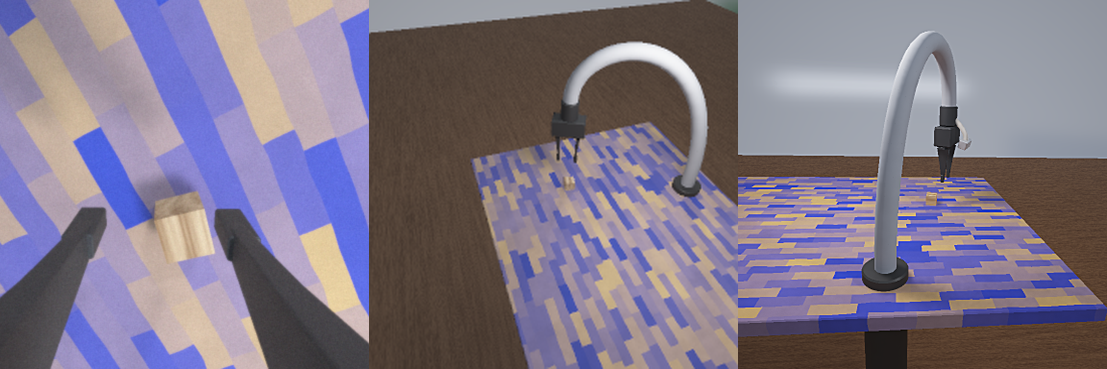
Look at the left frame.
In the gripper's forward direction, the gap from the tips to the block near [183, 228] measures 5 cm.
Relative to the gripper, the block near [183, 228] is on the right.
